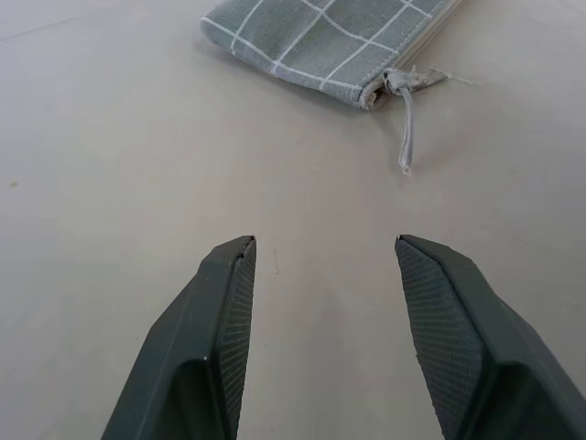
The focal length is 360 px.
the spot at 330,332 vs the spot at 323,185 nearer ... the spot at 330,332
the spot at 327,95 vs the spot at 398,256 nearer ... the spot at 398,256
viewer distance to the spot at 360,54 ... 19.7 centimetres
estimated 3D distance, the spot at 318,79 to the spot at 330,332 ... 13.6 centimetres
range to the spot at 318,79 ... 19.0 centimetres
